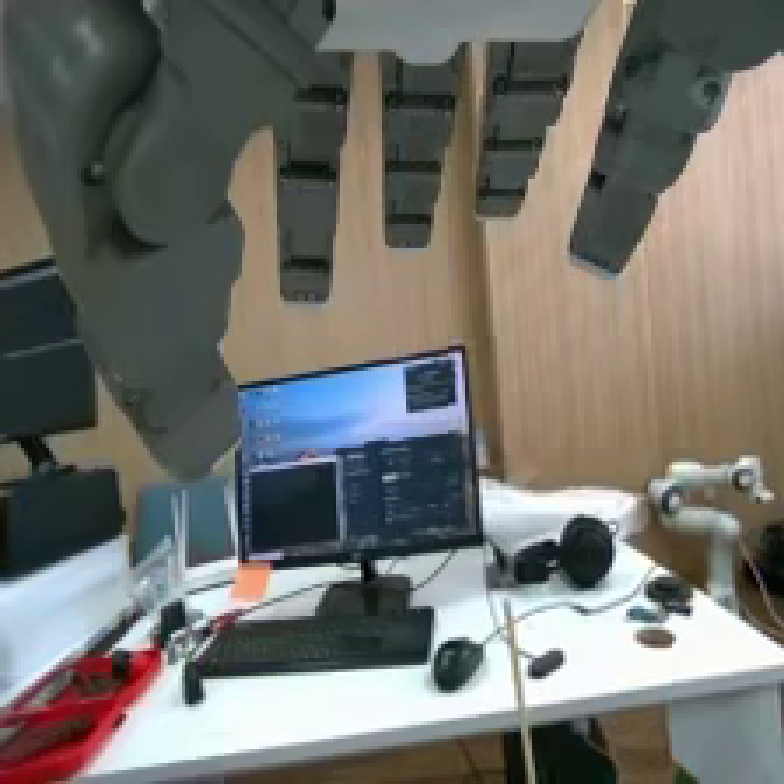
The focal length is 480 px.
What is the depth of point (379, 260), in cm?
267.3
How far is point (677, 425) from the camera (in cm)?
259.2
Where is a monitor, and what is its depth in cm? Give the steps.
Pixel: (362, 463)
Opposite edges: (241, 483), (475, 463)
Span in pixels = sqrt((475 - 241)**2 + (483 - 463)**2) = 235 px
Actual span ~ 52.5 cm
Distance from the camera = focal length * actual span / span in pixels = 480 * 52.5 / 235 = 107.2 cm
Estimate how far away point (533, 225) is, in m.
2.480
